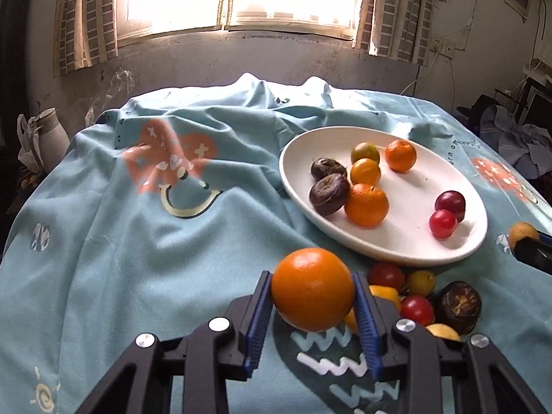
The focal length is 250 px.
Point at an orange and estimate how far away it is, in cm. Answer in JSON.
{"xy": [312, 288], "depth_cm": 9.9}
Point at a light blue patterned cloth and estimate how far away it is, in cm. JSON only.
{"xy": [122, 245], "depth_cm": 16.7}
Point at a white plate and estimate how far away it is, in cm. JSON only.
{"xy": [404, 238], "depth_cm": 24.3}
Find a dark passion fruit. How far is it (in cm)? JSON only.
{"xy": [328, 193], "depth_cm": 22.8}
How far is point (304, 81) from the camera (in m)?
1.003
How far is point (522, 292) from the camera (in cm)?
20.3
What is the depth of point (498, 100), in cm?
107.7
